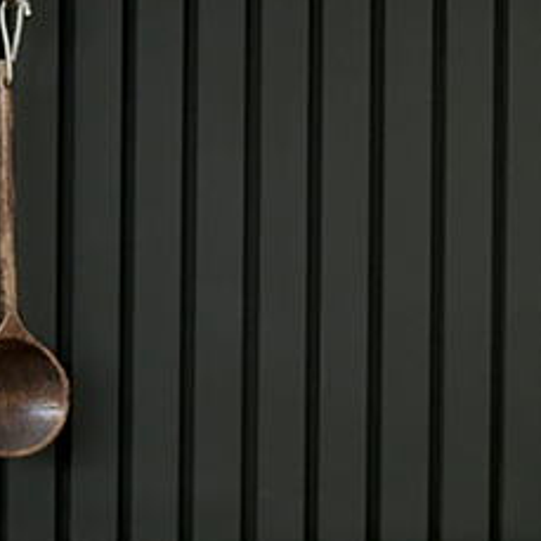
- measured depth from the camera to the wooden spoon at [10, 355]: 35in
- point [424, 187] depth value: 36in
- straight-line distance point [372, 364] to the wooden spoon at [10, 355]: 6in
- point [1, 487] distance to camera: 36in
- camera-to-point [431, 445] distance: 36in
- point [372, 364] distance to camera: 36in
